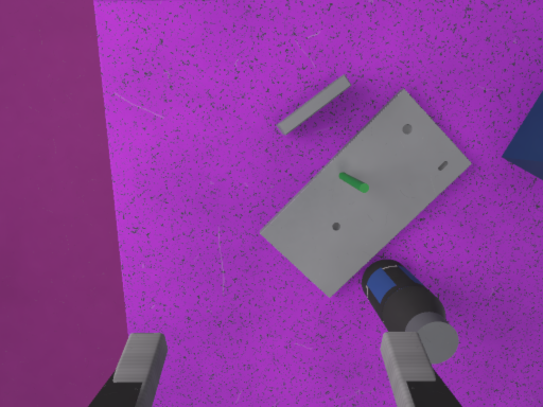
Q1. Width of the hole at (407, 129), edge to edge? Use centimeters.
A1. 0.8

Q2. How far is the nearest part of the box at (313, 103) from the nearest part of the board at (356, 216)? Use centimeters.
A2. 3.4

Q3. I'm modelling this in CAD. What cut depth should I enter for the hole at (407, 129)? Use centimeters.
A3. 0.4

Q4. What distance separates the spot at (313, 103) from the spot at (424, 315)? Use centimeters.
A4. 16.3

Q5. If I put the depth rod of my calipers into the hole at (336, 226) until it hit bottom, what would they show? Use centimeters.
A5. 0.6

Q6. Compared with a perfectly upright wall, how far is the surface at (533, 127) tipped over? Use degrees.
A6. 0

